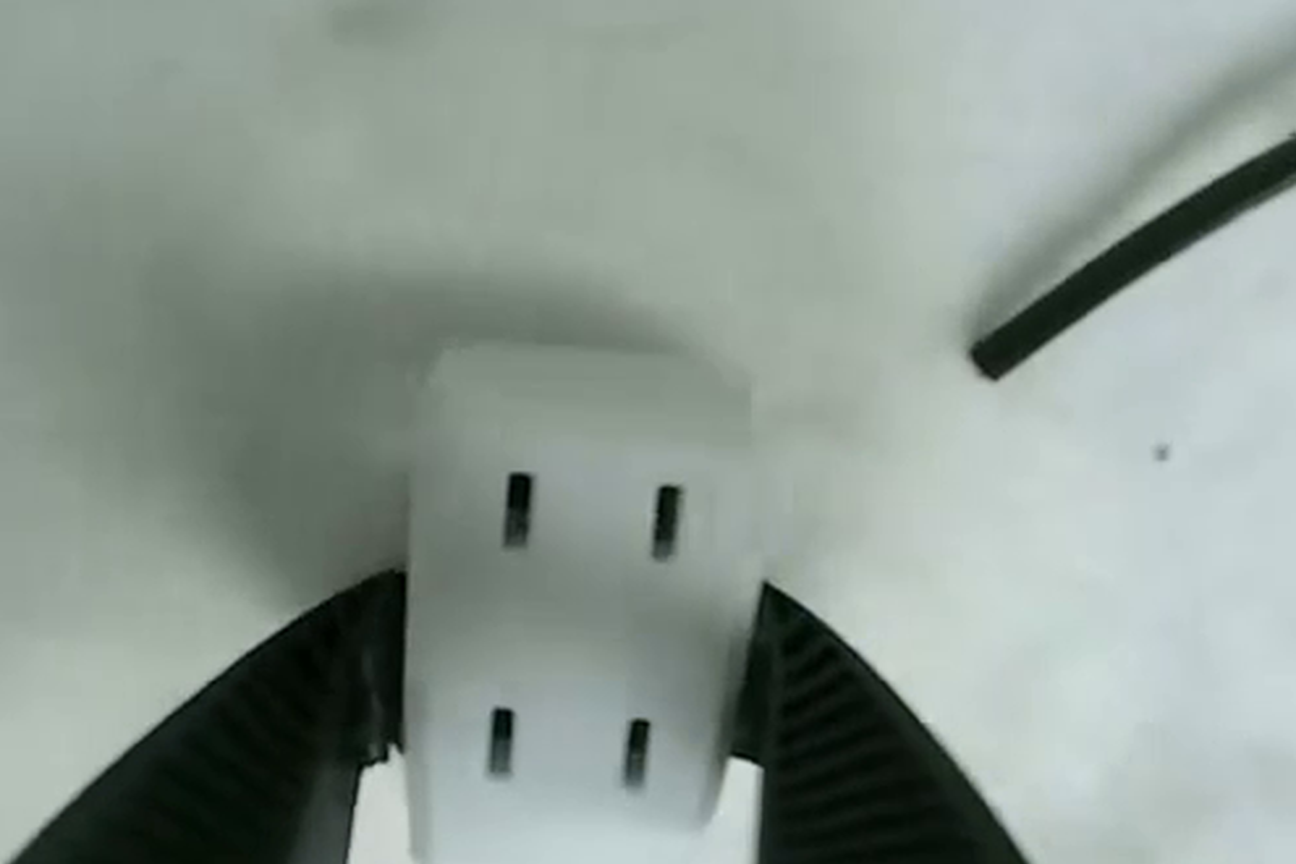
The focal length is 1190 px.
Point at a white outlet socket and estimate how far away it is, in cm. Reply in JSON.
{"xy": [579, 593], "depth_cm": 10.5}
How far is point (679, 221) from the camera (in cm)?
11.0
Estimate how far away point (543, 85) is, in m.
0.105
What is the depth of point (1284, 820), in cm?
13.6
